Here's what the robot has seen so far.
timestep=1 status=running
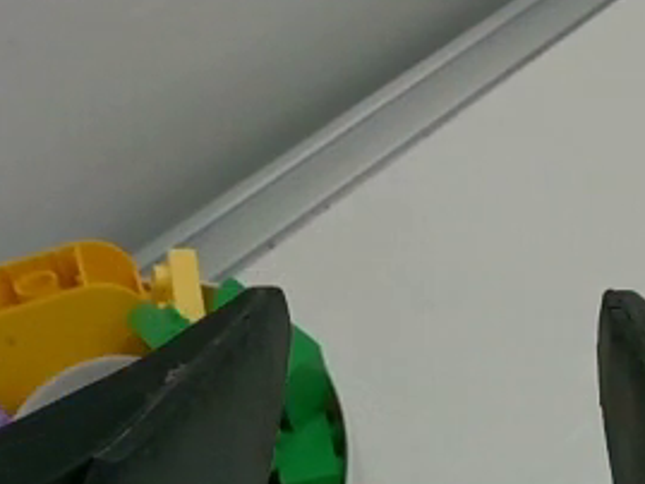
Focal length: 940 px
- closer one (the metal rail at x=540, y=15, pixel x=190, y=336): pixel x=190, y=336
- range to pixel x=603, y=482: 381mm
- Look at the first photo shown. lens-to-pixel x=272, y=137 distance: 535mm
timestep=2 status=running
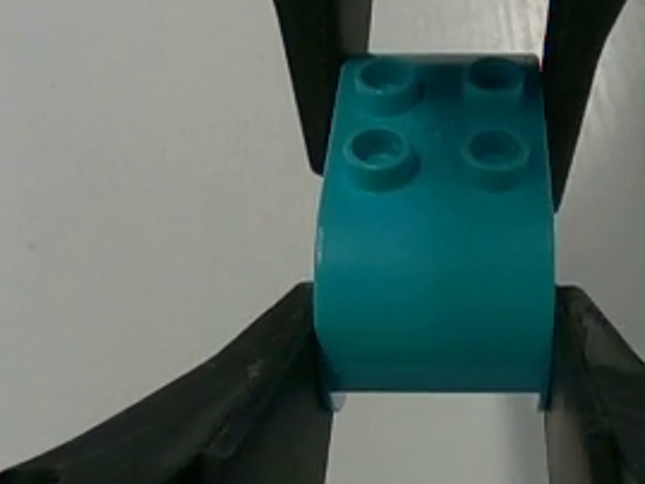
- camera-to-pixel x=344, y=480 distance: 324mm
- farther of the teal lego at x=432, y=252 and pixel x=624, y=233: pixel x=624, y=233
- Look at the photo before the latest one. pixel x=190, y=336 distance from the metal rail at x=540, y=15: 482mm
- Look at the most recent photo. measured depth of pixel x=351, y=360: 129mm
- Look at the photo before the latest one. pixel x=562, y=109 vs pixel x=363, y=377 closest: pixel x=363, y=377
